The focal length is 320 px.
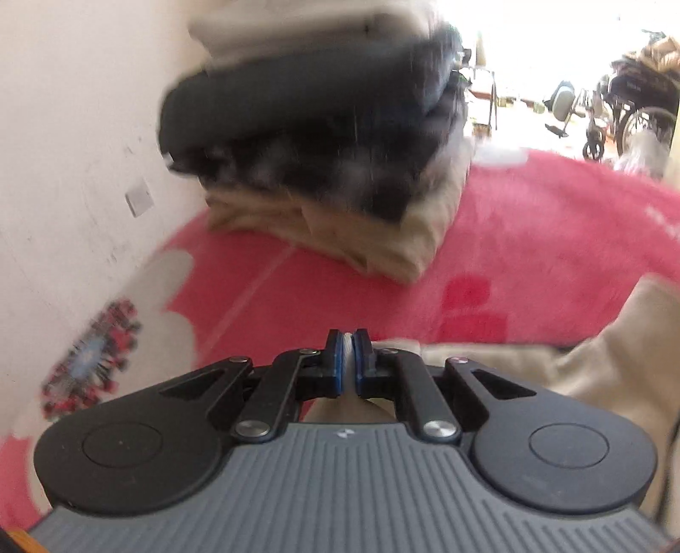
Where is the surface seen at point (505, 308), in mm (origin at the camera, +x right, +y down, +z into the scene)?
(99, 26, 178)

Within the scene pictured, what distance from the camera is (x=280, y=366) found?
0.282 ft

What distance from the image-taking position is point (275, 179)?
19.7 centimetres

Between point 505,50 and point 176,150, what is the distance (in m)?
2.913

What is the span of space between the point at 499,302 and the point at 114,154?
3.402ft

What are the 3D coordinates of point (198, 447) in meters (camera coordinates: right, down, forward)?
(-0.029, 0.035, 0.050)

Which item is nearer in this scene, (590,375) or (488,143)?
(590,375)

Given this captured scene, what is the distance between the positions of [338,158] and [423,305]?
102mm

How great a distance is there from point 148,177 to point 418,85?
991 mm

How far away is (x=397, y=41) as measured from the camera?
0.533 feet

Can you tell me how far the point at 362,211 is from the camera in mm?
189

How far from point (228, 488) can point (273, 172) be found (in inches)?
7.23

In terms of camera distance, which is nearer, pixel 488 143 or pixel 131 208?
pixel 488 143

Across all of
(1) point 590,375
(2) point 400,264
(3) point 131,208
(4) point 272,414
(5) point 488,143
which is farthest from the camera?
(3) point 131,208

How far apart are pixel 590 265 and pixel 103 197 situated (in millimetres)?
1087

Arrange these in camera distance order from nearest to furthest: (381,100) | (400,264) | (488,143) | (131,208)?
(381,100) < (400,264) < (488,143) < (131,208)

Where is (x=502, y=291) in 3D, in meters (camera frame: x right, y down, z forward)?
(0.102, 0.016, 0.188)

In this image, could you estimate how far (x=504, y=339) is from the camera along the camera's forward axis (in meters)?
0.163

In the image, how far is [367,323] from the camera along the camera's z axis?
0.185m

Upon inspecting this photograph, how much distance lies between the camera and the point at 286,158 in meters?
0.189

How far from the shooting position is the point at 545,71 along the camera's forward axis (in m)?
1.935

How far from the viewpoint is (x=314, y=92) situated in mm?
159

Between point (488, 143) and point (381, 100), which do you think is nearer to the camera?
point (381, 100)
